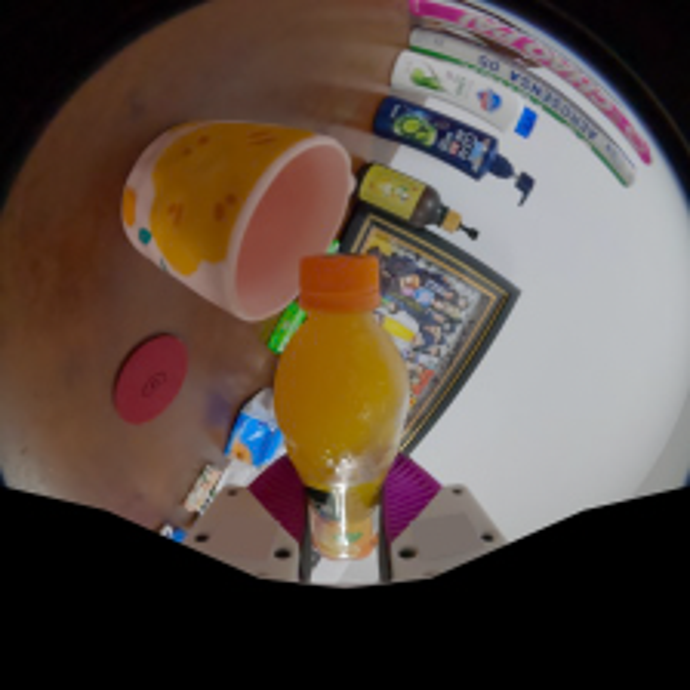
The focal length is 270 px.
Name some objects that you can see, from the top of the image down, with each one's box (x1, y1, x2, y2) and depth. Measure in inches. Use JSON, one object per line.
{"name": "dark blue pump bottle", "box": [373, 95, 536, 203], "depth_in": 10.1}
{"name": "yellow pink cup", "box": [123, 120, 354, 320], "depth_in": 2.8}
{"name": "framed photo", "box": [342, 203, 521, 453], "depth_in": 19.5}
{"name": "green packet", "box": [268, 240, 339, 354], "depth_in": 16.2}
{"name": "red round coaster", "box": [114, 336, 188, 425], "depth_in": 7.0}
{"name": "blue white snack packet", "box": [222, 388, 286, 487], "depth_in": 17.9}

